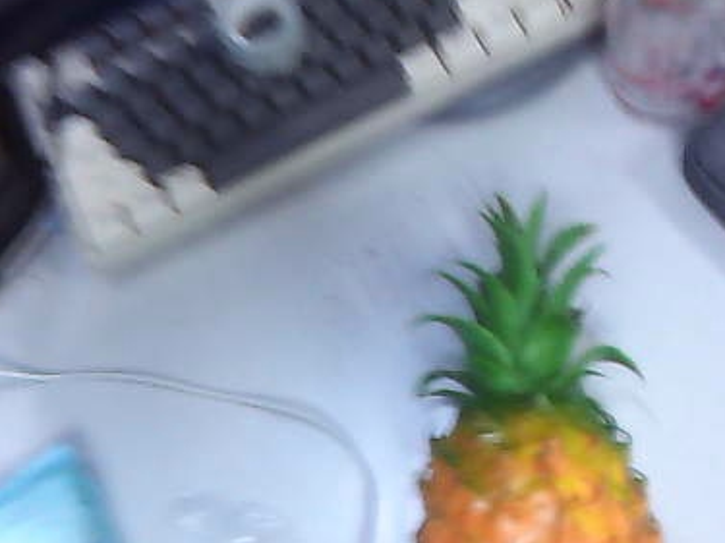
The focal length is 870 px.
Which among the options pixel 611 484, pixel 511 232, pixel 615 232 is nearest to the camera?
pixel 611 484

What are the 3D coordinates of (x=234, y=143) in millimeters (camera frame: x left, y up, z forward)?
(70, 70, 489)

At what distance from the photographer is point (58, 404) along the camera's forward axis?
0.481 meters

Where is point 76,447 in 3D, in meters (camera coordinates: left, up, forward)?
(0.148, -0.092, 0.467)

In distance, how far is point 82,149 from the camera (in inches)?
19.79

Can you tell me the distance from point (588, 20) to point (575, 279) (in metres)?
0.169

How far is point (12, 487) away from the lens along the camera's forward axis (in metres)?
0.428

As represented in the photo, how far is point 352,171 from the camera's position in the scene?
50.8 cm

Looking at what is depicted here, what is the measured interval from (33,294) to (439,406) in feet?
0.807

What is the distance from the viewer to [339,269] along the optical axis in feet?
1.580

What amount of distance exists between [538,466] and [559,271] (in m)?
0.156

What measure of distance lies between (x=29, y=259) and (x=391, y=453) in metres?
0.249

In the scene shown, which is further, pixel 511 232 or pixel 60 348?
pixel 60 348

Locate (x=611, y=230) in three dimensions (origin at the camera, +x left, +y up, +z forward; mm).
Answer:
(-132, 22, 457)

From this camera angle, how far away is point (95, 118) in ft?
1.663

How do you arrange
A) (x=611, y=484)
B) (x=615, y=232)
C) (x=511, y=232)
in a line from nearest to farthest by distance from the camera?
(x=611, y=484) < (x=511, y=232) < (x=615, y=232)

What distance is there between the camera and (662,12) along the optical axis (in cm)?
41.8

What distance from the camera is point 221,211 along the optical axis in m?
0.497

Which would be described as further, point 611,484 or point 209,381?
point 209,381

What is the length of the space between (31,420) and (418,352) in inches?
8.26

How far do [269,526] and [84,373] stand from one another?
0.455 feet

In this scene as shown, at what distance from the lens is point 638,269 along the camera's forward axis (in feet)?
1.457

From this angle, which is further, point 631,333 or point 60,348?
point 60,348
